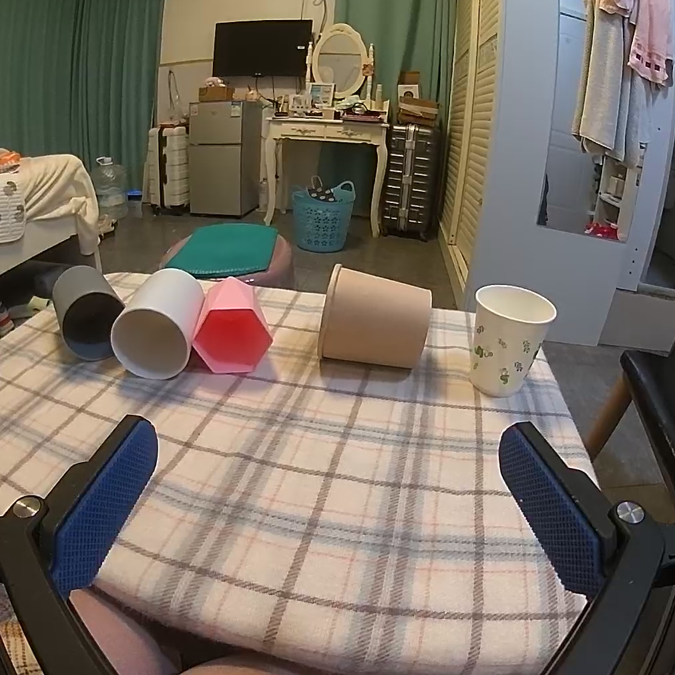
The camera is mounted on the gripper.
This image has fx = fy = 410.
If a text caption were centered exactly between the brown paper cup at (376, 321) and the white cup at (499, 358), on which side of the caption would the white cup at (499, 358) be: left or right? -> right
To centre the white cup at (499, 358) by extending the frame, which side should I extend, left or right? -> right
